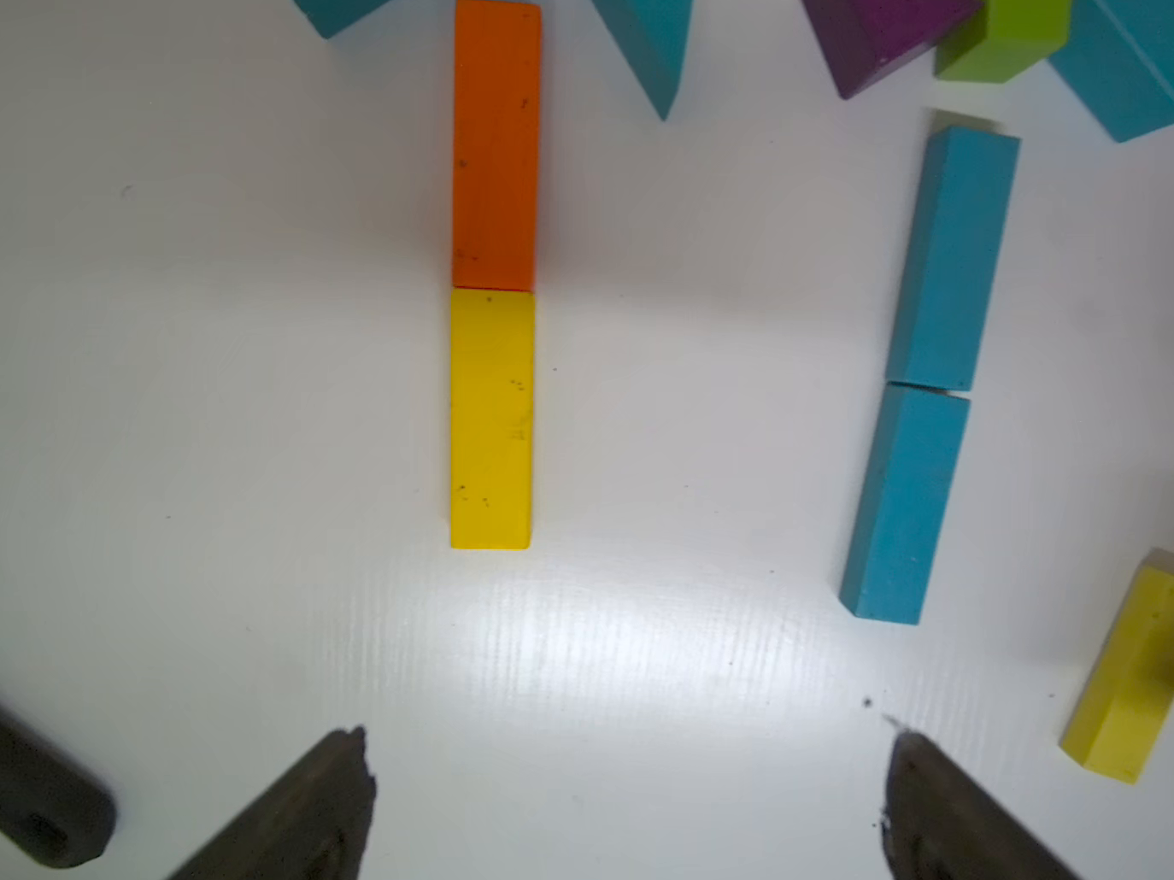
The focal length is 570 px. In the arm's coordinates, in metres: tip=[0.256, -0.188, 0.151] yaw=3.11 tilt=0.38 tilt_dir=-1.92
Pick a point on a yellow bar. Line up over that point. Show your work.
Yellow bar: at (489, 313)
Going straight down, the gripper lands at: (584, 531)
Gap right in the picture ≈ -0.035 m
Gap up in the picture ≈ 0.080 m
Picture right, in the arm's axes = (cos(yaw), sin(yaw)) = (cos(3.11), sin(3.11)) = (-1.000, 0.032)
Picture up, in the arm's axes = (-sin(yaw), cos(yaw)) = (-0.032, -1.000)
Move = gap right × picture right + gap up × picture up = -0.035 × (-1.000, 0.032) + 0.080 × (-0.032, -1.000) = (0.032, -0.081) m
Target = tip + move = (0.256, -0.188) + (0.032, -0.081) = (0.288, -0.269) m
Length of the move = √(0.032² + (-0.081)²) = 0.087 m
Already lined up (within 0.02 m)? 0.087 ≥ 0.02, so no
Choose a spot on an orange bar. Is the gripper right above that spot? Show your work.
Orange bar: at (501, 28)
Going straight down, the gripper lands at: (584, 531)
Gap right in the picture ≈ -0.028 m
Gap up in the picture ≈ 0.168 m
Picture right, in the arm's axes = (cos(yaw), sin(yaw)) = (cos(3.11), sin(3.11)) = (-1.000, 0.032)
Picture up, in the arm's axes = (-sin(yaw), cos(yaw)) = (-0.032, -1.000)
Move = gap right × picture right + gap up × picture up = -0.028 × (-1.000, 0.032) + 0.168 × (-0.032, -1.000) = (0.023, -0.169) m
Target = tip + move = (0.256, -0.188) + (0.023, -0.169) = (0.279, -0.357) m
Length of the move = √(0.023² + (-0.169)²) = 0.171 m
Lined up (within 0.02 m)? 0.171 ≥ 0.02, so no
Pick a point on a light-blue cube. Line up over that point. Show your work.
Light-blue cube: at (967, 174)
Going straight down, the gripper lands at: (584, 531)
Gap right in the picture ≈ 0.144 m
Gap up in the picture ≈ 0.130 m
Picture right, in the arm's axes = (cos(yaw), sin(yaw)) = (cos(3.11), sin(3.11)) = (-1.000, 0.032)
Picture up, in the arm's axes = (-sin(yaw), cos(yaw)) = (-0.032, -1.000)
Move = gap right × picture right + gap up × picture up = 0.144 × (-1.000, 0.032) + 0.130 × (-0.032, -1.000) = (-0.148, -0.125) m
Target = tip + move = (0.256, -0.188) + (-0.148, -0.125) = (0.108, -0.313) m
Length of the move = √((-0.148)² + (-0.125)²) = 0.194 m
Already lined up (within 0.02 m)? 0.194 ≥ 0.02, so no
